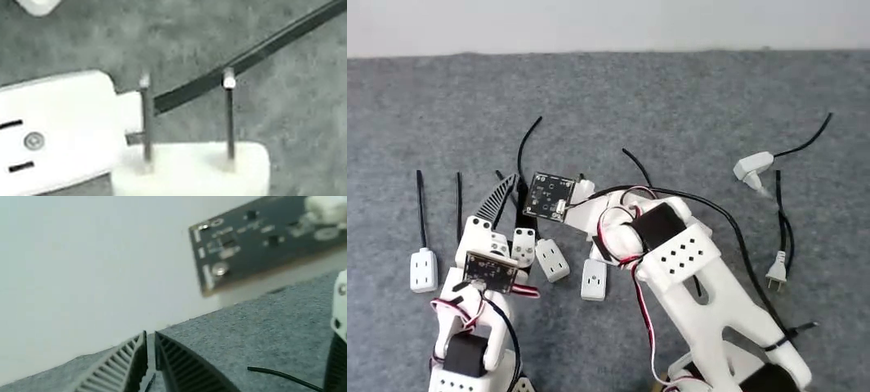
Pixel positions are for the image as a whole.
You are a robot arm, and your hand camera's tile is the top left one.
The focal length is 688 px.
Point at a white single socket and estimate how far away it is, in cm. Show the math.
Position in the image: (19, 147)
Endpoints: (27, 82), (56, 190)
Size in the image = sqrt((56 - 27)^2 + (190 - 82)^2) = 112 px
Actual size ≈ 3.1 cm
Distance from the camera = focal length * actual size / size in the image = 688 * 3.1 / 112 = 19.0 cm
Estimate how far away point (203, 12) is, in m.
0.215
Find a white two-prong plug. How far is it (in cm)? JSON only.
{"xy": [191, 193], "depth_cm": 11.3}
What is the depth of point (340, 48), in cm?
22.2
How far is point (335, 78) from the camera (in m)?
0.223
